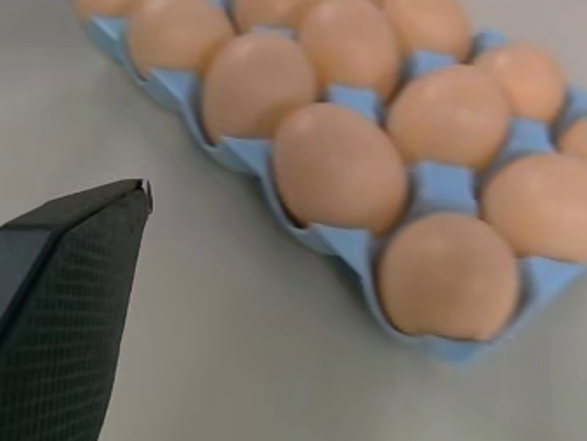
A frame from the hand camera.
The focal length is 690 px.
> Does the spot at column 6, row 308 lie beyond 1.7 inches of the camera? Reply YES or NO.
YES
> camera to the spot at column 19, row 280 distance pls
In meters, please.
0.069 meters
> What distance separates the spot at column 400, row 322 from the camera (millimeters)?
209 millimeters
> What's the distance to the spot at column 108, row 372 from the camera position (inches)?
3.6 inches
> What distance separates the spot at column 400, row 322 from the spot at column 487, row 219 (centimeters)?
5.3 centimeters
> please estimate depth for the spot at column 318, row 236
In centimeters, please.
22.5 centimeters
